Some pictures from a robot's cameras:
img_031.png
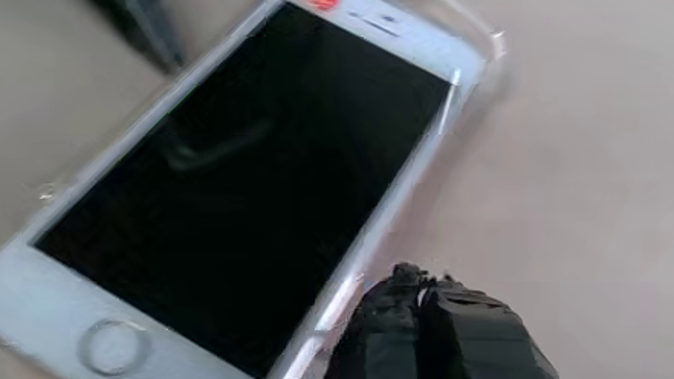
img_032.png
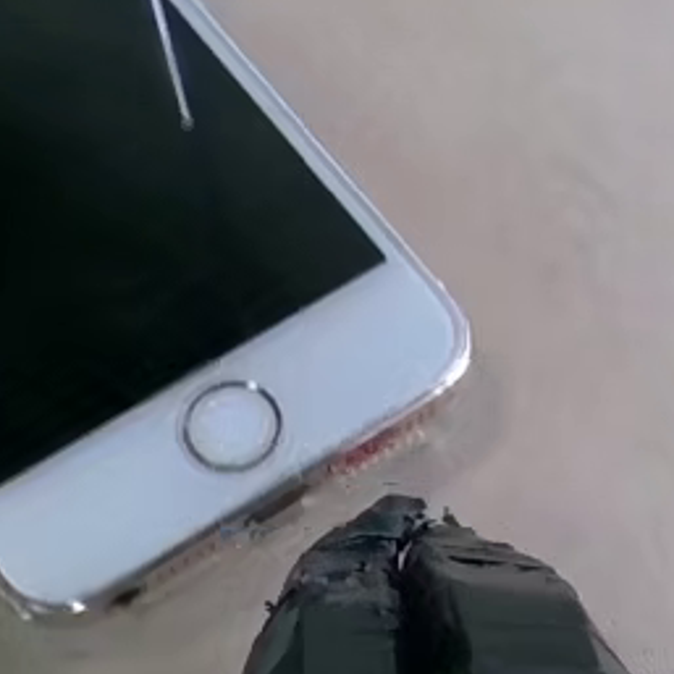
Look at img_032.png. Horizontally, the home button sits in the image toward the left.
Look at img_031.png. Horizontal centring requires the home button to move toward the right.
